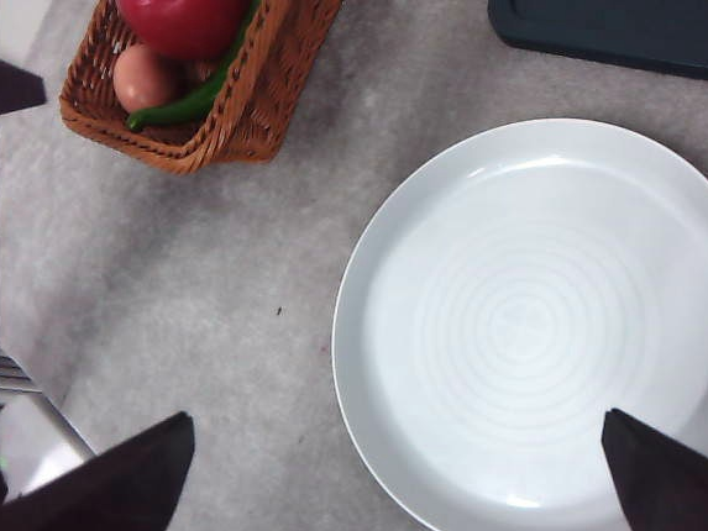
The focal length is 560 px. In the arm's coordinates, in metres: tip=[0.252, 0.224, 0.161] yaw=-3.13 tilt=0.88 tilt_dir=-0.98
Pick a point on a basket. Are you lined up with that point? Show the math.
Basket: at (244, 129)
Going straight down, the gripper lands at: (575, 457)
Gap right in the image ~ -0.159 m
Gap up in the image ~ 0.184 m
Image right, in the arm's axes = (cos(yaw), sin(yaw)) = (cos(-3.13), sin(-3.13)) = (-1.000, -0.012)
Image up, in the arm's axes = (-sin(yaw), cos(yaw)) = (0.012, -1.000)
Move = gap right * image right + gap up * image up = -0.159 * (-1.000, -0.012) + 0.184 * (0.012, -1.000) = (0.161, -0.182) m
Goal = tip + move = (0.252, 0.224) + (0.161, -0.182) = (0.413, 0.042) m
Length of the move = sqrt(0.161**2 + (-0.182)**2) = 0.243 m
Lined up (within 0.02 m)? 0.243 >= 0.02, so no
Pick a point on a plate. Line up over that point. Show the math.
Plate: at (556, 274)
Going straight down, the gripper lands at: (575, 457)
Gap right in the image ~ 0.001 m
Gap up in the image ~ 0.077 m
Image right, in the arm's axes = (cos(yaw), sin(yaw)) = (cos(-3.13), sin(-3.13)) = (-1.000, -0.012)
Image up, in the arm's axes = (-sin(yaw), cos(yaw)) = (0.012, -1.000)
Move = gap right * image right + gap up * image up = 0.001 * (-1.000, -0.012) + 0.077 * (0.012, -1.000) = (0.000, -0.077) m
Goal = tip + move = (0.252, 0.224) + (0.000, -0.077) = (0.252, 0.147) m
Length of the move = sqrt(0.000**2 + (-0.077)**2) = 0.077 m
Already lined up (within 0.02 m)? 0.077 >= 0.02, so no
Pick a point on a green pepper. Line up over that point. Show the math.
Green pepper: at (194, 105)
Going straight down, the gripper lands at: (575, 457)
Gap right in the image ~ -0.201 m
Gap up in the image ~ 0.212 m
Image right, in the arm's axes = (cos(yaw), sin(yaw)) = (cos(-3.13), sin(-3.13)) = (-1.000, -0.012)
Image up, in the arm's axes = (-sin(yaw), cos(yaw)) = (0.012, -1.000)
Move = gap right * image right + gap up * image up = -0.201 * (-1.000, -0.012) + 0.212 * (0.012, -1.000) = (0.204, -0.210) m
Goal = tip + move = (0.252, 0.224) + (0.204, -0.210) = (0.456, 0.014) m
Length of the move = sqrt(0.204**2 + (-0.210)**2) = 0.293 m
Already lined up (within 0.02 m)? 0.293 >= 0.02, so no
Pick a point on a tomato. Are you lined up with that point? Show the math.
Tomato: at (183, 30)
Going straight down, the gripper lands at: (575, 457)
Gap right in the image ~ -0.202 m
Gap up in the image ~ 0.261 m
Image right, in the arm's axes = (cos(yaw), sin(yaw)) = (cos(-3.13), sin(-3.13)) = (-1.000, -0.012)
Image up, in the arm's axes = (-sin(yaw), cos(yaw)) = (0.012, -1.000)
Move = gap right * image right + gap up * image up = -0.202 * (-1.000, -0.012) + 0.261 * (0.012, -1.000) = (0.205, -0.259) m
Goal = tip + move = (0.252, 0.224) + (0.205, -0.259) = (0.457, -0.035) m
Length of the move = sqrt(0.205**2 + (-0.259)**2) = 0.330 m
Lined up (within 0.02 m)? 0.330 >= 0.02, so no
